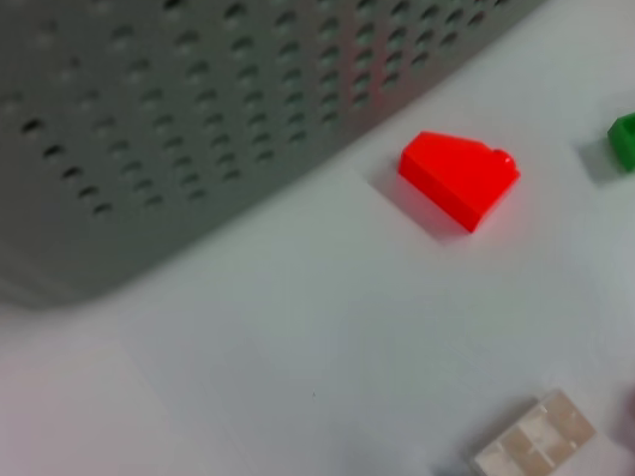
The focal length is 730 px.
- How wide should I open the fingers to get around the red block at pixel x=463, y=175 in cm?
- 3.1 cm
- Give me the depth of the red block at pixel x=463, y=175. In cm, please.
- 21.9 cm
